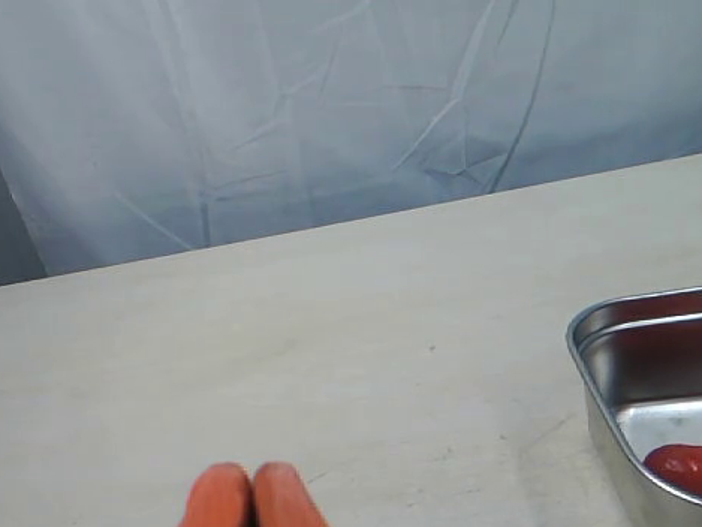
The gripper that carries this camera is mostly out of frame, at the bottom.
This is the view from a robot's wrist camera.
Is the sausage near x=690, y=467 positioned to the left or right of the gripper in this frame? -> Right!
Determine the axial distance between the fingertips and the sausage near x=690, y=467. -> About 185 mm, forward only.
